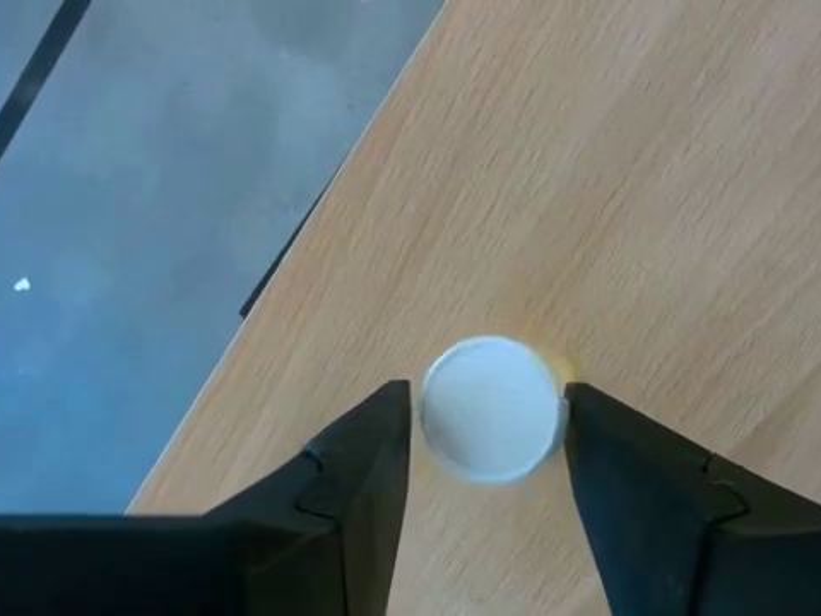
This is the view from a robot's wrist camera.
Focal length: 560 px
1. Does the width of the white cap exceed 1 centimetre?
yes
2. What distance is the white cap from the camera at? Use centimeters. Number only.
10
